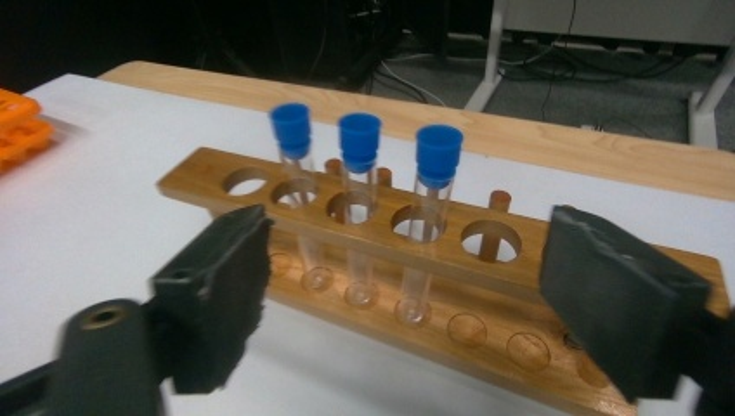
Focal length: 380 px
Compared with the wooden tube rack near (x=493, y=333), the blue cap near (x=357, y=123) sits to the left in the photo.
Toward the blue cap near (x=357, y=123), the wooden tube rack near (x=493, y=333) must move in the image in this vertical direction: up.
